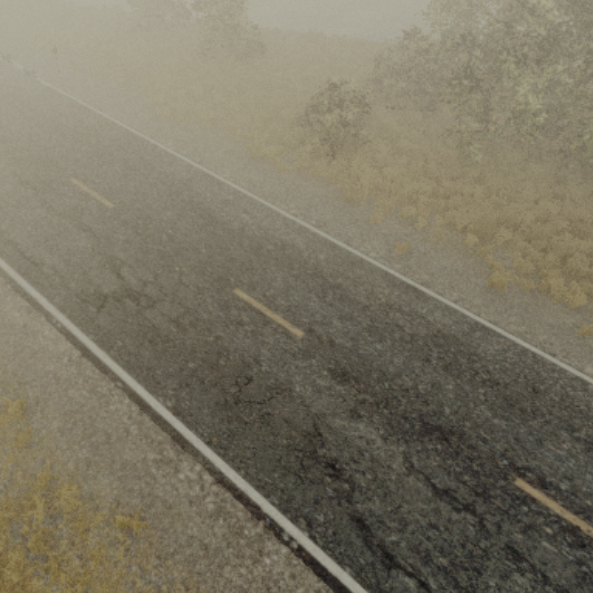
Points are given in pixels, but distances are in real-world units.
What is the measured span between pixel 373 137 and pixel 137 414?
14.2 m

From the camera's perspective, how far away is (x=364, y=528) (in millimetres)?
9938

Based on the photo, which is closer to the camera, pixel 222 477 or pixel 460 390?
pixel 222 477

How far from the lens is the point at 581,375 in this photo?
1301 cm

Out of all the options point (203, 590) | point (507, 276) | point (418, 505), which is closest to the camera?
point (203, 590)

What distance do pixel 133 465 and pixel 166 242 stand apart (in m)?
6.40

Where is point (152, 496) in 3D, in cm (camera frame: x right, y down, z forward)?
(-289, 387, 990)

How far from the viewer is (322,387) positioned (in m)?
11.7

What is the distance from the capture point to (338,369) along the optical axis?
12051 millimetres

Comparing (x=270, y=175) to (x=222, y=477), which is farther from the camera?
(x=270, y=175)

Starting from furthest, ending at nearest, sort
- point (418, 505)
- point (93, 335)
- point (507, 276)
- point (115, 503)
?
point (507, 276), point (93, 335), point (418, 505), point (115, 503)

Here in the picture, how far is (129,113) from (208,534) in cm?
1627

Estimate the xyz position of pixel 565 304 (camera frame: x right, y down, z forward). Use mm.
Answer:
(7205, 92, 14763)

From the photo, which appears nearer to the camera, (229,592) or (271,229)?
(229,592)

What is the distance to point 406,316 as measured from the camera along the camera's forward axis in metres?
13.4

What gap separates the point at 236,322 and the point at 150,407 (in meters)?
2.95

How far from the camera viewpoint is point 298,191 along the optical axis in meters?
16.9

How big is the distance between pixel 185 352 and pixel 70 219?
20.2ft

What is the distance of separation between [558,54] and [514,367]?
9.14 meters

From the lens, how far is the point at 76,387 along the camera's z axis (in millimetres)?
11108

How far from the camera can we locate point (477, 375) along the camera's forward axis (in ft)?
41.0

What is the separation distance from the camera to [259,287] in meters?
13.4

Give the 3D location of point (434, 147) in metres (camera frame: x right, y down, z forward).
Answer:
(5.14, -5.78, 19.33)
